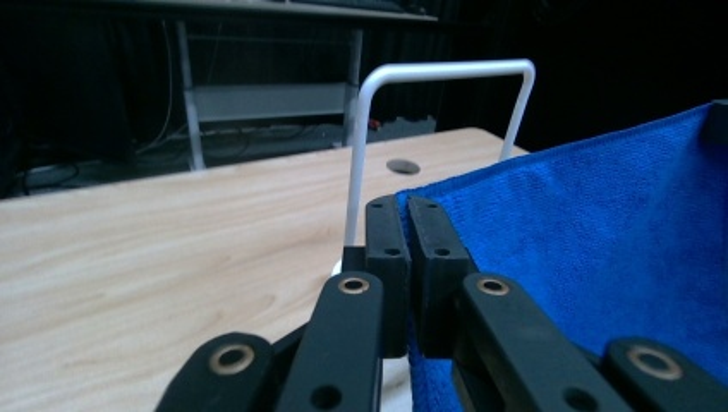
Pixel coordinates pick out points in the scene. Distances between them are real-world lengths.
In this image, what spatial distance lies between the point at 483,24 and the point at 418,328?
1.50 metres

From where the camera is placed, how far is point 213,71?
71.38 inches

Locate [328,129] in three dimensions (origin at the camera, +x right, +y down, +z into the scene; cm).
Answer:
(-21.7, -46.9, 228.0)

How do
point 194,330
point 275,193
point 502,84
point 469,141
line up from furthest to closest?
1. point 502,84
2. point 469,141
3. point 275,193
4. point 194,330

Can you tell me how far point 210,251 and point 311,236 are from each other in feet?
0.32

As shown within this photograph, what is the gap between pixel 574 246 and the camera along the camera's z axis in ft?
0.60

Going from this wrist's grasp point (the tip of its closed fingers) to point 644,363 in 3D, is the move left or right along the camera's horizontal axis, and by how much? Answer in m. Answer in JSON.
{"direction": "right", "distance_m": 0.032}

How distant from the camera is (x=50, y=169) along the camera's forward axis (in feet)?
5.17

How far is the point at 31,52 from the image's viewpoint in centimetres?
131.6

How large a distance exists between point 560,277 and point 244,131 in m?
2.14

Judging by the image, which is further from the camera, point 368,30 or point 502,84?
point 502,84

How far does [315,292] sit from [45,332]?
0.19 metres

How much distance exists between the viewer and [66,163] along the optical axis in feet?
5.33

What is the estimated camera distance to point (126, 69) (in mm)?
1640

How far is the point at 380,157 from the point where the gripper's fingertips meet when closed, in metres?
0.46

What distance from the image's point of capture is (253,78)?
193.8 cm

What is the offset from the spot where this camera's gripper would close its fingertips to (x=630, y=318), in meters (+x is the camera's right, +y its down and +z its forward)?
(0.126, 0.050, 0.074)

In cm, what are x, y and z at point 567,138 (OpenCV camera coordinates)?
(73.3, -24.6, 133.8)

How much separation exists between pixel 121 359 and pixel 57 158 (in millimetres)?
1836

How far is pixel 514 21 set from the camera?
4.463 ft

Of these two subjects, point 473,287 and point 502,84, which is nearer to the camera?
point 473,287

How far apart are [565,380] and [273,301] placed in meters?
0.28

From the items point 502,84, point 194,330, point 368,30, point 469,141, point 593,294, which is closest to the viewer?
point 593,294

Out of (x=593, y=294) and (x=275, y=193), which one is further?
(x=275, y=193)

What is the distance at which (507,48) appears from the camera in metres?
1.41

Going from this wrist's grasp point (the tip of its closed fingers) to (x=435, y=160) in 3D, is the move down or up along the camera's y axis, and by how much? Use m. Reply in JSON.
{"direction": "up", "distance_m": 0.079}

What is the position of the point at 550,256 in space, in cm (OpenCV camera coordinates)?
(8.9, 2.4, 17.9)
